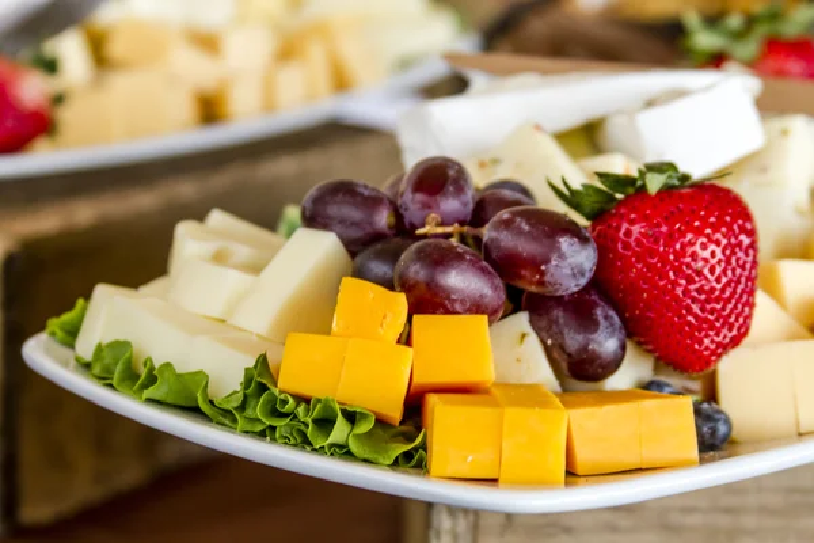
What's the real length of the white cheese slice at (543, 109), longest dimension? In cm, please.
Answer: 9.8 cm.
Any idea how wide the red strawberry at (674, 261) is? In cm, please.
Answer: 3.6 cm.
Camera-to-red grape at (540, 250) range? In cm, please.
Answer: 29.8 cm.
How far away from the viewer does the white cheese slice at (543, 109) sit? In cm, please.
Answer: 38.6 cm.
From where this photo was taken, how far away is the orange cheddar cheese cube at (532, 435)? In cm, please.
Answer: 27.3 cm.
Grasp planning: width of the red grape at (540, 250)? In cm, please.
Answer: 1.7 cm.
